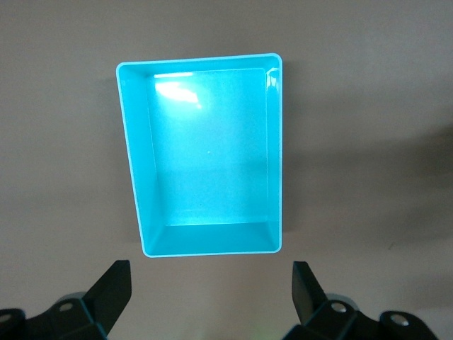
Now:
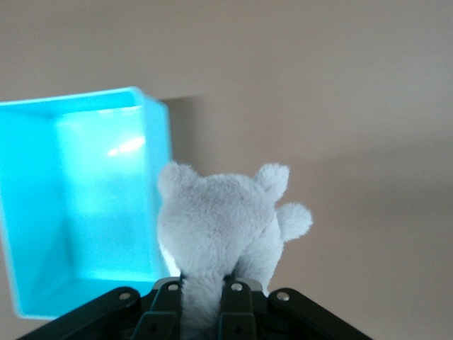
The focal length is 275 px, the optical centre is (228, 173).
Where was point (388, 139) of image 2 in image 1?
[441, 104]
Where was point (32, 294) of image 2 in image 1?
[148, 238]
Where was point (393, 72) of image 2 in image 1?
out of view
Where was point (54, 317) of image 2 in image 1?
[181, 254]
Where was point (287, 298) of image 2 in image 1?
on the gripper
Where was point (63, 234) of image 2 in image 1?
[157, 187]
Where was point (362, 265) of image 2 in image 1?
[409, 199]
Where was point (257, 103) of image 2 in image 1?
[346, 71]
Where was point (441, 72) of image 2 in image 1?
out of view
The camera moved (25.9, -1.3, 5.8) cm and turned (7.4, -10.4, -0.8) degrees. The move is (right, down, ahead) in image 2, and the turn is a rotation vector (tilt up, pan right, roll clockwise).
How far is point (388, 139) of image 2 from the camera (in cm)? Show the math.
Same point in image 1: (441, 104)
Lens distortion: small
Corrected for the turn = (441, 104) rotated by (-7.4, 10.4, 0.8) degrees = (528, 136)
Parallax in x = 528 − 388 = 140 px
Pixels from centre = 528 − 228 = 300 px
Depth = (focal length × move right − pixels from centre × move ahead) ÷ parallax = (275 × 25.9 − 300 × 5.8) ÷ 140 = (7122.5 − 1740) ÷ 140 = 5382.5 ÷ 140 = 38.4 cm
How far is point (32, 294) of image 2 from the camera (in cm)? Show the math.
Same point in image 1: (148, 238)
Lens distortion: small
Corrected for the turn = (148, 238) rotated by (-7.4, 10.4, 0.8) degrees = (197, 273)
Parallax in x = 197 − 32 = 165 px
Pixels from centre = 197 − 228 = -31 px
Depth = (focal length × move right − pixels from centre × move ahead) ÷ parallax = (275 × 25.9 − (-31) × 5.8) ÷ 165 = (7122.5 − (-179.8)) ÷ 165 = 7302.3 ÷ 165 = 44.3 cm
